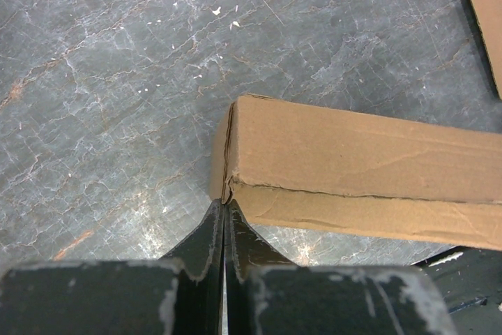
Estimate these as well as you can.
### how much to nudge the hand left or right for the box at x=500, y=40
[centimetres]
Right 32.8 cm

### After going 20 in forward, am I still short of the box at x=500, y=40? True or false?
False

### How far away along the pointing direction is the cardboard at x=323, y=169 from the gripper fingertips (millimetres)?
About 17 mm

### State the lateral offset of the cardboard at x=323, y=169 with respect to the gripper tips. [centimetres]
Right 5.1 cm

